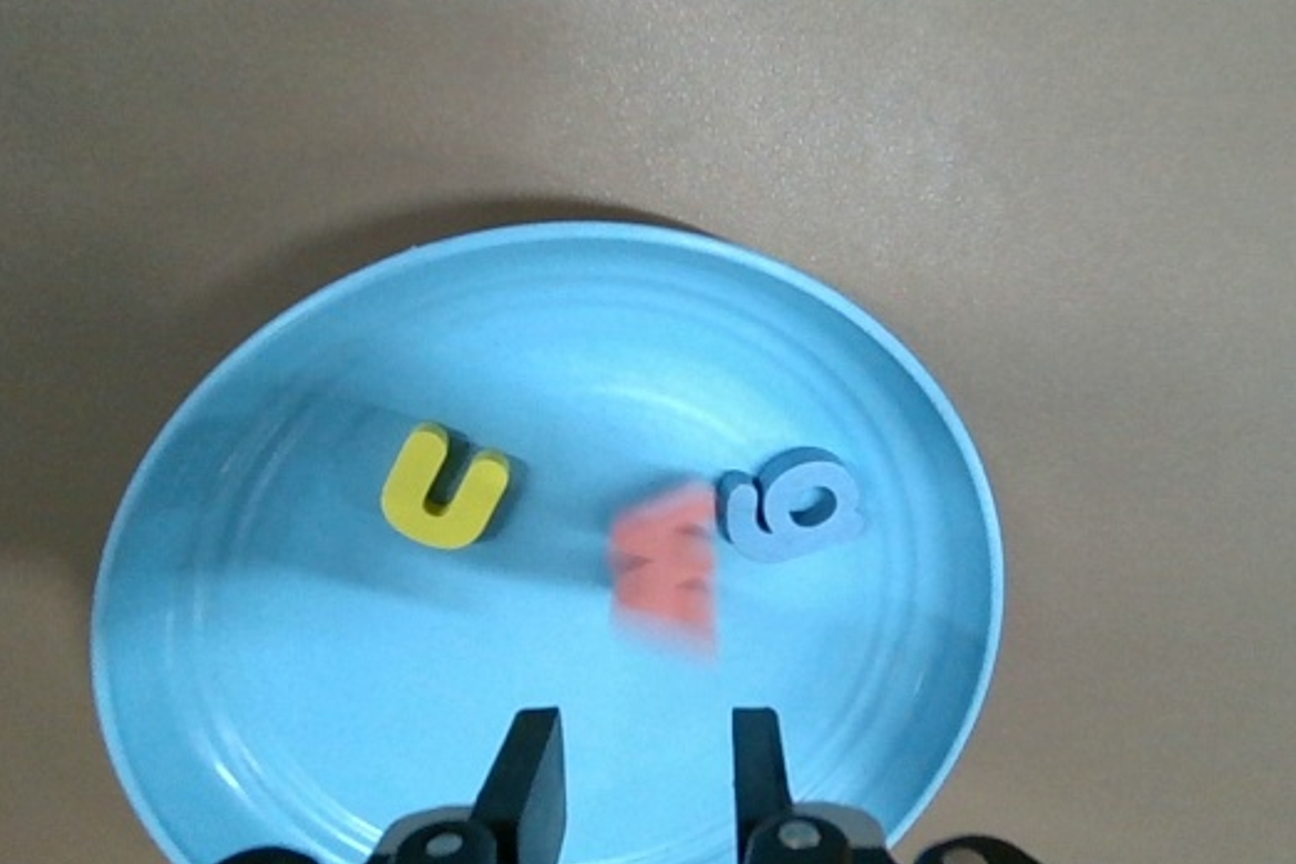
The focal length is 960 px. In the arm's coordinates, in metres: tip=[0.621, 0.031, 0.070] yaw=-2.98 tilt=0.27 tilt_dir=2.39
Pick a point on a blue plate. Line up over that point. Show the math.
Blue plate: pixel (212, 629)
Going straight down, the gripper lands at: (613, 569)
Offset right in the picture ≈ -0.087 m
Offset up in the picture ≈ -0.002 m
Picture right, in the arm's axes = (cos(yaw), sin(yaw)) = (cos(-2.98), sin(-2.98)) = (-0.987, -0.161)
Picture up, in the arm's axes = (-sin(yaw), cos(yaw)) = (0.161, -0.987)
Move = offset right · picture right + offset up · picture up = -0.087 · (-0.987, -0.161) + (-0.002) · (0.161, -0.987) = (0.086, 0.016) m
New position = tip + move = (0.621, 0.031) + (0.086, 0.016) = (0.707, 0.047) m
Distance to move = √(0.086² + 0.016²) = 0.087 m
Lined up to begin with (within 0.02 m)? 0.087 ≥ 0.02, so no
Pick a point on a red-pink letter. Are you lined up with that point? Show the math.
Red-pink letter: pixel (666, 562)
Going straight down, the gripper lands at: (613, 569)
Offset right in the picture ≈ 0.012 m
Offset up in the picture ≈ 0.000 m
Picture right, in the arm's axes = (cos(yaw), sin(yaw)) = (cos(-2.98), sin(-2.98)) = (-0.987, -0.161)
Picture up, in the arm's axes = (-sin(yaw), cos(yaw)) = (0.161, -0.987)
Move = offset right · picture right + offset up · picture up = 0.012 · (-0.987, -0.161) + 0.000 · (0.161, -0.987) = (-0.012, -0.002) m
New position = tip + move = (0.621, 0.031) + (-0.012, -0.002) = (0.609, 0.029) m
Distance to move = √((-0.012)² + (-0.002)²) = 0.012 m
Lined up (within 0.02 m)? 0.012 < 0.02, so yes
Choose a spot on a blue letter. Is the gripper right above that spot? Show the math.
Blue letter: pixel (790, 510)
Going straight down, the gripper lands at: (613, 569)
Offset right in the picture ≈ 0.042 m
Offset up in the picture ≈ 0.012 m
Picture right, in the arm's axes = (cos(yaw), sin(yaw)) = (cos(-2.98), sin(-2.98)) = (-0.987, -0.161)
Picture up, in the arm's axes = (-sin(yaw), cos(yaw)) = (0.161, -0.987)
Move = offset right · picture right + offset up · picture up = 0.042 · (-0.987, -0.161) + 0.012 · (0.161, -0.987) = (-0.040, -0.019) m
New position = tip + move = (0.621, 0.031) + (-0.040, -0.019) = (0.581, 0.012) m
Distance to move = √((-0.040)² + (-0.019)²) = 0.044 m
Lined up (within 0.02 m)? 0.044 ≥ 0.02, so no
